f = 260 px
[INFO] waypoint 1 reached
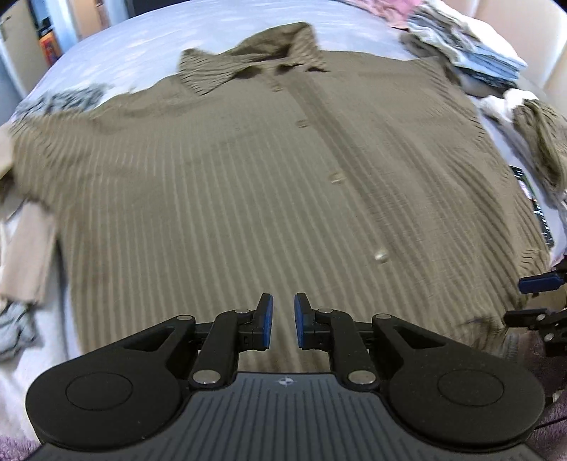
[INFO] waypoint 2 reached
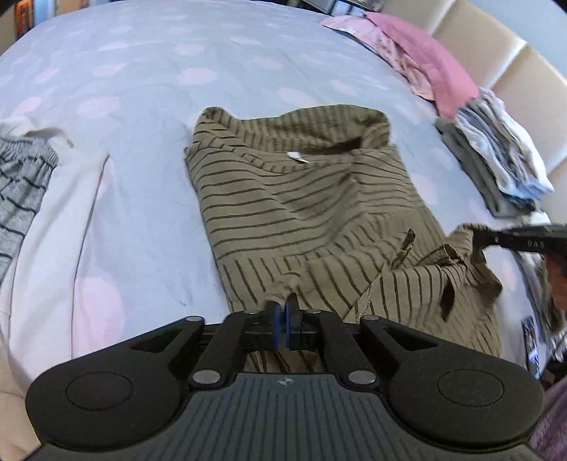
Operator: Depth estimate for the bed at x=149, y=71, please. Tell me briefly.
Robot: The camera is 35.2cm from the bed at x=149, y=71.
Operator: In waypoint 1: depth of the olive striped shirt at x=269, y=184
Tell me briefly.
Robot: Somewhere near 27.3cm.
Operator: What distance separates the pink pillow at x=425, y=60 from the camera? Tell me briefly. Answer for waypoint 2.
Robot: Looks like 70.0cm.
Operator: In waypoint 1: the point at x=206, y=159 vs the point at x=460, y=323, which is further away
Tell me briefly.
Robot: The farther one is the point at x=206, y=159.
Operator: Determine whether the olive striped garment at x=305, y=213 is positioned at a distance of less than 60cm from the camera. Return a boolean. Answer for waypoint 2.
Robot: true
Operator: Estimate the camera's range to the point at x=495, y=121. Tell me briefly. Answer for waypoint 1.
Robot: 40.1cm, roughly.
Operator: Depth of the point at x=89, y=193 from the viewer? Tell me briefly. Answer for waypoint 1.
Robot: That's 24.1cm.
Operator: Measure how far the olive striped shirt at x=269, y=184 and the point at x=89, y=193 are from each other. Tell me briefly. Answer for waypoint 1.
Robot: I get 21.2cm.
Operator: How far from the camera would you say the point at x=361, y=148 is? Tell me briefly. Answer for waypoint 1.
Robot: That's 30.8cm.
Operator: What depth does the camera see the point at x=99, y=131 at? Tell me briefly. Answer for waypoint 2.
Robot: Roughly 25.9cm from the viewpoint.
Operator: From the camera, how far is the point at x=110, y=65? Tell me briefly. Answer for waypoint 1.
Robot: Its depth is about 48.7cm.
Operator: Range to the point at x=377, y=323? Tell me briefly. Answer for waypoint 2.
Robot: It's roughly 9.0cm from the lens.
